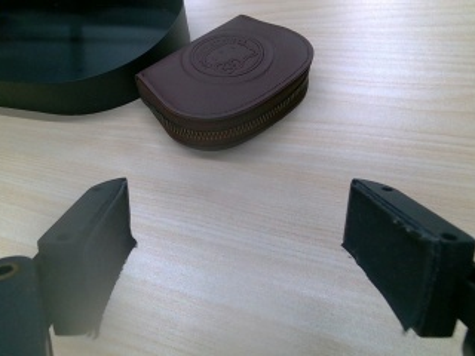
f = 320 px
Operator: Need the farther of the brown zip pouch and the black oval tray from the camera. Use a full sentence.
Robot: In terms of distance to the camera, between the brown zip pouch and the black oval tray the larger belongs to the black oval tray.
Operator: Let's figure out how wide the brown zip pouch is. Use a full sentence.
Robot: The real-world width of the brown zip pouch is close to 107 millimetres.
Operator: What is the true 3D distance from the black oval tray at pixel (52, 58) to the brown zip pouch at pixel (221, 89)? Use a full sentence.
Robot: The Euclidean distance from the black oval tray at pixel (52, 58) to the brown zip pouch at pixel (221, 89) measures 182 millimetres.
